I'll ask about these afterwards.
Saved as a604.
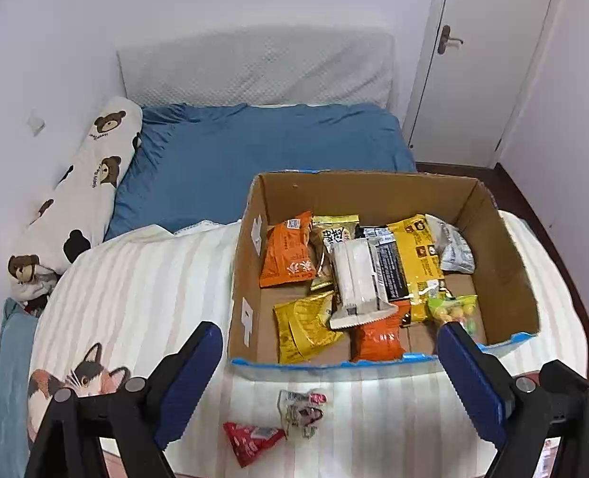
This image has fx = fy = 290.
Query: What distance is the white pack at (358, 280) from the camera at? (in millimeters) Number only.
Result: 323
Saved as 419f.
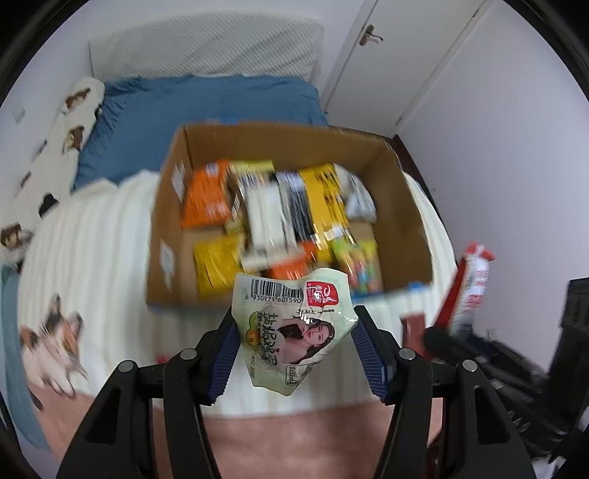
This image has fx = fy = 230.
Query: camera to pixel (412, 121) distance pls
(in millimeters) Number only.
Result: 1693
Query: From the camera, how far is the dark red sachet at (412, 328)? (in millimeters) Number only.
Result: 325
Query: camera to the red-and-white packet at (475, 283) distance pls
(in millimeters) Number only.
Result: 119
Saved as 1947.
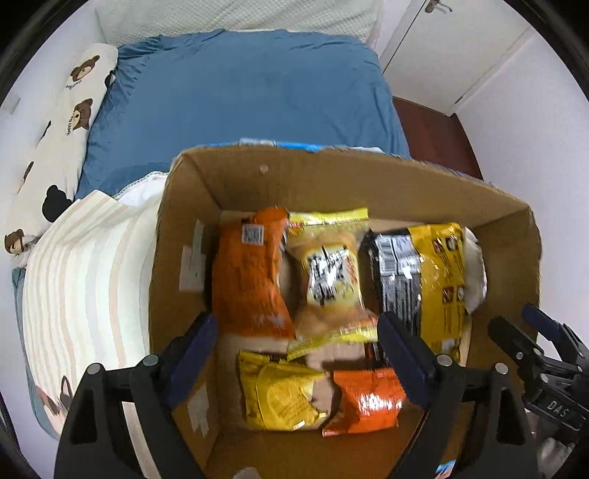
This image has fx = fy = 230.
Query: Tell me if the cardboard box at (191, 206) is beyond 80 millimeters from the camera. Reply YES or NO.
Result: YES
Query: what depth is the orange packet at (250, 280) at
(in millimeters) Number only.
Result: 164
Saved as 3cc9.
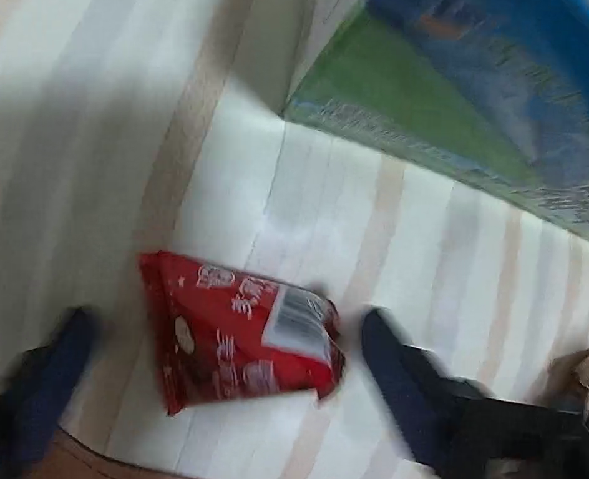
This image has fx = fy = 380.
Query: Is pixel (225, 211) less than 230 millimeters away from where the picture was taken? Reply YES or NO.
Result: YES
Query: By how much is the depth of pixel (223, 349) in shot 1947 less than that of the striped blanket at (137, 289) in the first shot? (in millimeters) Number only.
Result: 185
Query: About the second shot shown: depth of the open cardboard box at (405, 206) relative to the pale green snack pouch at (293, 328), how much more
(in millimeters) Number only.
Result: 221
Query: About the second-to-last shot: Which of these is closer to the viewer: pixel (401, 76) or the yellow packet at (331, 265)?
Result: yellow packet at (331, 265)
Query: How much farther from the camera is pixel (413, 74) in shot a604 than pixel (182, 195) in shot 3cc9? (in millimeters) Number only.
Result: 1287
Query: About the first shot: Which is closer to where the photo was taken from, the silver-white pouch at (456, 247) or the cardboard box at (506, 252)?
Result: cardboard box
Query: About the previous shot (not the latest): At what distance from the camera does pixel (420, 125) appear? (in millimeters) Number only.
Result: 1334
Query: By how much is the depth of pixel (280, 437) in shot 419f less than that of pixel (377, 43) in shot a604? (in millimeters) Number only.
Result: 976
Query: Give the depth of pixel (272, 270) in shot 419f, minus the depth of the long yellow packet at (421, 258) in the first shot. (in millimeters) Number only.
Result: -86
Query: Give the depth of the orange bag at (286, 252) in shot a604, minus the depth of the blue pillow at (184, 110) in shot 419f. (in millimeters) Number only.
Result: -469
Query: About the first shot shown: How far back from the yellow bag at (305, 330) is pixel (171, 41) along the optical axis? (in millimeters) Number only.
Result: 848
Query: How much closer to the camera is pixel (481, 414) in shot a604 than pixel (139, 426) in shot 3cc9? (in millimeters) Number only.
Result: 58
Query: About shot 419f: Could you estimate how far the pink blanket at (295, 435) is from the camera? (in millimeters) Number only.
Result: 247
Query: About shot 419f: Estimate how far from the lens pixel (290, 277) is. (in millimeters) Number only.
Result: 278
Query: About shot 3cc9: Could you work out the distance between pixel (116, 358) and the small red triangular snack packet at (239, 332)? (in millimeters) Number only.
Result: 45
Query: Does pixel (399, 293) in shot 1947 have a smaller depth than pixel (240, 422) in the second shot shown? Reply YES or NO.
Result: YES
